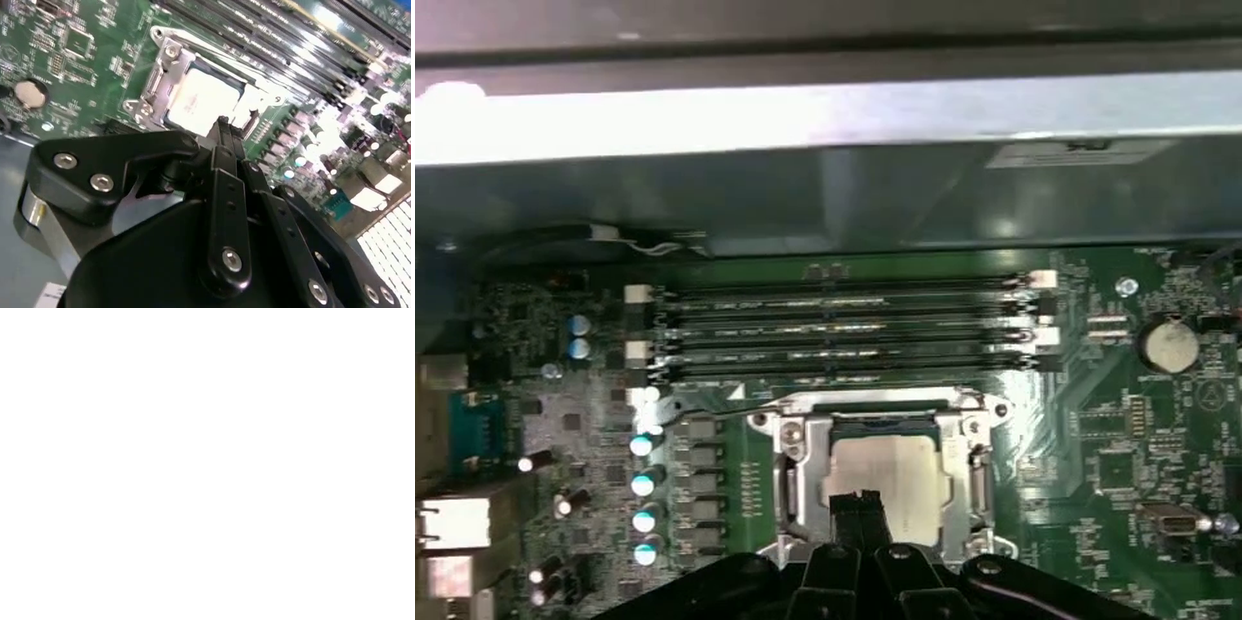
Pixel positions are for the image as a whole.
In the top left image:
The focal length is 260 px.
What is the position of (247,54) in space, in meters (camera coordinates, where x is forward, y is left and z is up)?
(0.168, -0.028, 0.065)

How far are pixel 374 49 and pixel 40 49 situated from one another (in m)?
0.22

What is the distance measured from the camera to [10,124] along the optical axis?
0.20m

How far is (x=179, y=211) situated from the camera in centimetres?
8.0

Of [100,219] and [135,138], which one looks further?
[135,138]

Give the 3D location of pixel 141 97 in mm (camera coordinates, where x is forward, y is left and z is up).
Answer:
(181, 45, 39)

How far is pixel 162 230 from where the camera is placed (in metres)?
0.07

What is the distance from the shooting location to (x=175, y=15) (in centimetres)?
15.6

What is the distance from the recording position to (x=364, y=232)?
0.679 feet

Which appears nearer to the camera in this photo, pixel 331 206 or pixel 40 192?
pixel 40 192

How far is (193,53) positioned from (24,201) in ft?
0.42

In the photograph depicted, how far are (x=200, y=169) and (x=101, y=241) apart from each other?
0.173 feet

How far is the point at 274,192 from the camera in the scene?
0.12m

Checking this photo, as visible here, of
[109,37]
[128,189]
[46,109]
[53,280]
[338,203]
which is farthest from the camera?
[338,203]

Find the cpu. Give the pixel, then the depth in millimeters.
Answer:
(202, 96), 177 millimeters

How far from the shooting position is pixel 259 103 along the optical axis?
184 millimetres

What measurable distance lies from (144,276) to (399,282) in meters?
0.19

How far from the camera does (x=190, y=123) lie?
18.8 cm
